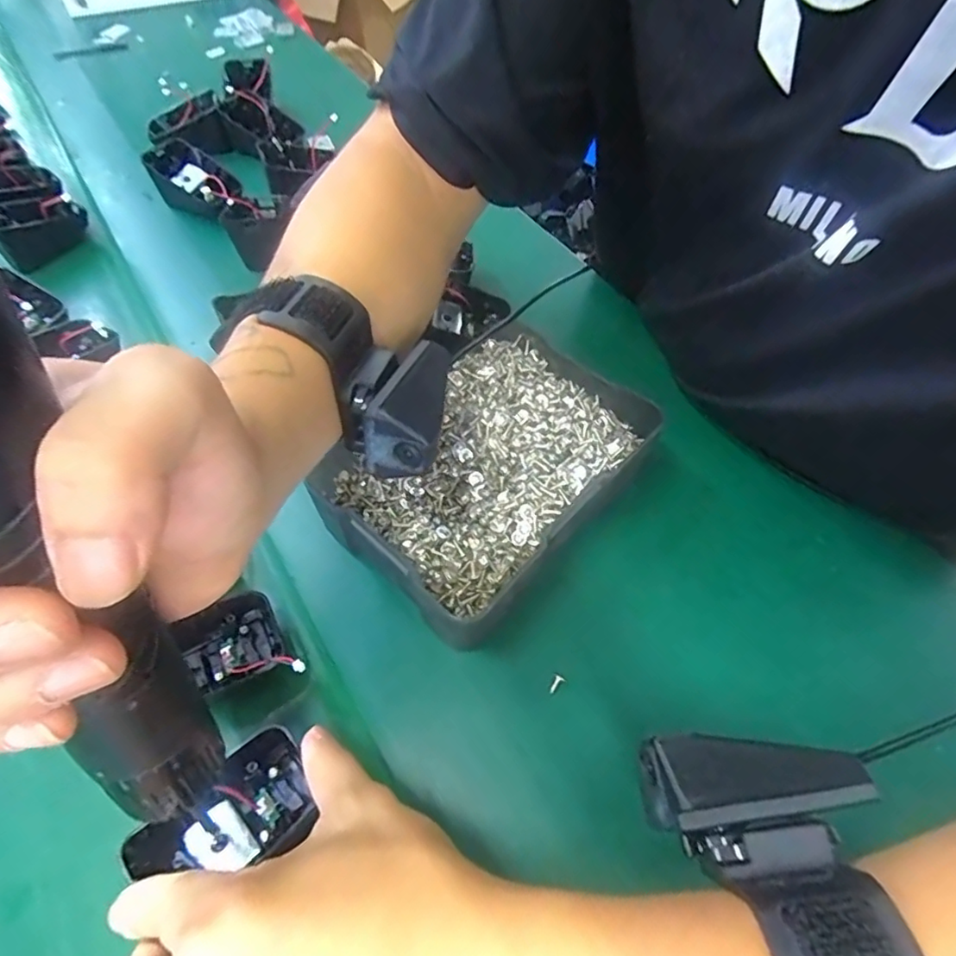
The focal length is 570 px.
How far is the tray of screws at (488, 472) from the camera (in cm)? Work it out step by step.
Endpoints: (636, 393), (428, 624)
Physical span ≈ 16.9 cm
Span in the image = √((636 − 428)² + (624 − 393)²) = 311 px
Depth = focal length × physical span ÷ span in the image = 570 × 16.9 ÷ 311 = 31.0 cm
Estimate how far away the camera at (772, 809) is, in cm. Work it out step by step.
Endpoints: (639, 768), (878, 797)
Physical span ≈ 7.8 cm
Span in the image = √((878 − 639)² + (797 − 768)²) = 241 px
Depth = focal length × physical span ÷ span in the image = 570 × 7.8 ÷ 241 = 18.4 cm
